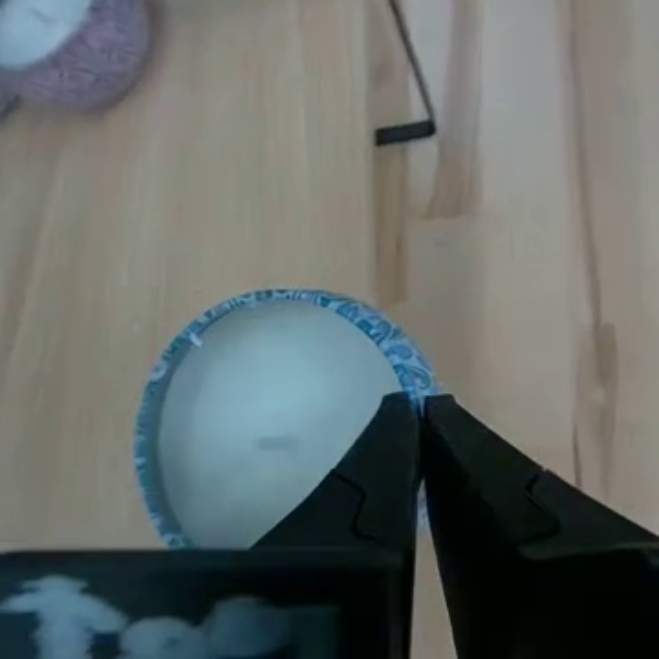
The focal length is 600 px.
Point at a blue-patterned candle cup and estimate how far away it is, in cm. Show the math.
Pixel: (277, 372)
Edges: (143, 497), (373, 310)
Apparent span = sqrt((373 - 143)^2 + (497 - 310)^2) = 296 px
Actual span ≈ 6.0 cm
Distance from the camera = focal length * actual span / apparent span = 600 * 6.0 / 296 = 12.2 cm
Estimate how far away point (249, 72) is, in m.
0.224
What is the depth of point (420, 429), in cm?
9.2
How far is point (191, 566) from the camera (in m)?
0.035
